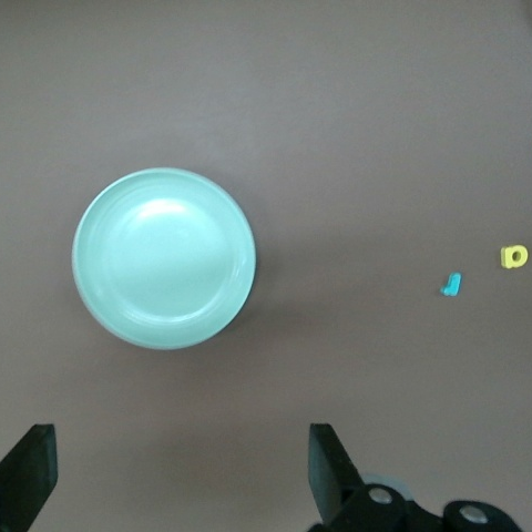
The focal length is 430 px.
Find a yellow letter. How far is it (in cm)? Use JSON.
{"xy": [513, 255], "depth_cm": 48.5}
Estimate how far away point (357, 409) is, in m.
0.519
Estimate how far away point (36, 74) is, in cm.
45.6
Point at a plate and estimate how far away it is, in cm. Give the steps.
Position in the image: (164, 252)
Edges: (100, 194), (227, 322)
Size in pixels = √((227 - 100)² + (322 - 194)²) = 180 px
Real size ≈ 19.6 cm
Depth = focal length · real size / size in pixels = 430 · 19.6 / 180 = 46.8 cm
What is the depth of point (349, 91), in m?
0.455
